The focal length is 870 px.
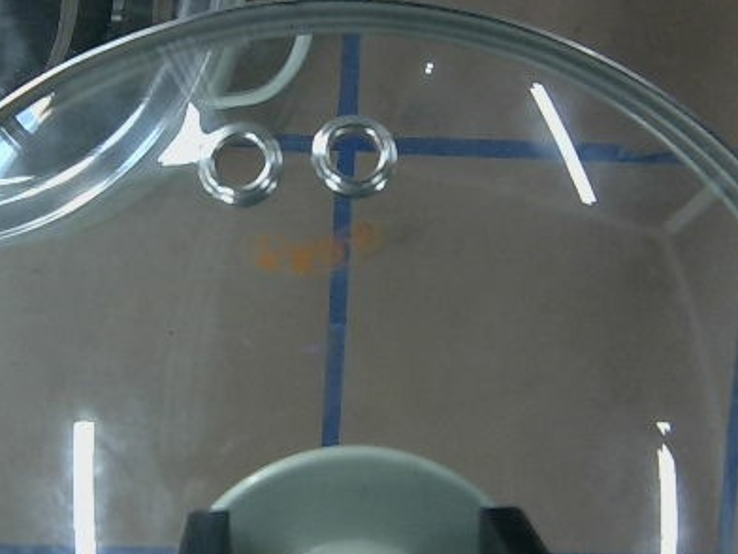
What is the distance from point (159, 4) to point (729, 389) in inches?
13.87

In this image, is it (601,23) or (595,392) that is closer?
(595,392)

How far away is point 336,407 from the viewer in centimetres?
46.1

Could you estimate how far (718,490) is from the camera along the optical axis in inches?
19.66

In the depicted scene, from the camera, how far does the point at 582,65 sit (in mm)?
194

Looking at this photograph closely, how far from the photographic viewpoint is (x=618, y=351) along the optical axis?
43.5 centimetres

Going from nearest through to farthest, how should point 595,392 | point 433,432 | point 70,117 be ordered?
point 70,117 → point 595,392 → point 433,432

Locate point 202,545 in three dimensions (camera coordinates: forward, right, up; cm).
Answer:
(14.1, -2.7, -4.3)

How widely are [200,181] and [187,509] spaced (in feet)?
0.450

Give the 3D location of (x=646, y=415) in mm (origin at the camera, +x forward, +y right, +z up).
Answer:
(459, 140, -70)

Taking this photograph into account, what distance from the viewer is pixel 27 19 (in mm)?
408

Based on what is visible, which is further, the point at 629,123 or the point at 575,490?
the point at 575,490

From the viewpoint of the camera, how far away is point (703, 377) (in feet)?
1.538

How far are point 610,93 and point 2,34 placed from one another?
1.060 feet

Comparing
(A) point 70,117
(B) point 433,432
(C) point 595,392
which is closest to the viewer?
(A) point 70,117

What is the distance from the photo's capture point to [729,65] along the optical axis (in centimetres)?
49.3

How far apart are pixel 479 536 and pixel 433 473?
0.013 meters

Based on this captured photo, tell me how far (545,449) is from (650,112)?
0.288 metres

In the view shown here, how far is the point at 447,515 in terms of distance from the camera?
0.155m

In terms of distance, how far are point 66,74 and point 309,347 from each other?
26.3 centimetres

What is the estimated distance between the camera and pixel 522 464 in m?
0.459

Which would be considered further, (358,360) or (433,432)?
(433,432)

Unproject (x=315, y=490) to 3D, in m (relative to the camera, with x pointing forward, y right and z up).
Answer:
(0.153, -0.009, -0.037)
